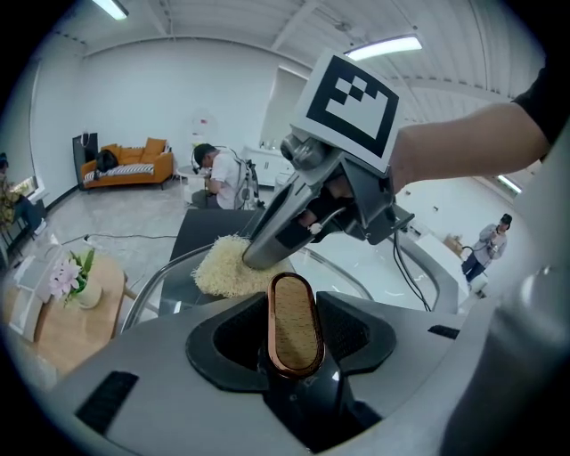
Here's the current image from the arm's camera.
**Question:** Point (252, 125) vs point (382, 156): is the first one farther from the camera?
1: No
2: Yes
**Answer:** 2

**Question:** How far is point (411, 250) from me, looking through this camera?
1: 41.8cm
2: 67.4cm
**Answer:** 1

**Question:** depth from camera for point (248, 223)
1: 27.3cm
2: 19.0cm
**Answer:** 1

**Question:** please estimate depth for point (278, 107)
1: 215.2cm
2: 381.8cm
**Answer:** 1

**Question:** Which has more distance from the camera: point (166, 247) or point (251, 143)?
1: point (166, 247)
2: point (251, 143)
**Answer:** 2

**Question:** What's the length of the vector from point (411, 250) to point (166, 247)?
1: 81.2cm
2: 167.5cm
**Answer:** 2

